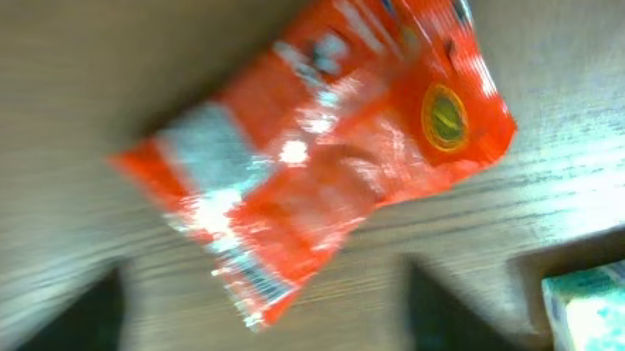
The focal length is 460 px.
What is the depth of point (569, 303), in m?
0.219
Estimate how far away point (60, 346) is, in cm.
6.1
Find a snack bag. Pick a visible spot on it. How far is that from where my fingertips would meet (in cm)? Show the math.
Where the fingertips would meet: pixel (264, 279), depth ≈ 9.5 cm
Snack bag: pixel (360, 118), depth ≈ 18.6 cm
Ahead = object depth - fingertip depth = 18.6 - 9.5 = 9.1 cm
Right of the fingertips ≈ 3.8 cm
Down from the fingertips ≈ -3.3 cm
Distance = sqrt(ahead^2 + right^2 + down^2) = sqrt(9.1^2 + 3.8^2 + (-3.3)^2) = 10.4 cm
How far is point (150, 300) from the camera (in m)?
0.248
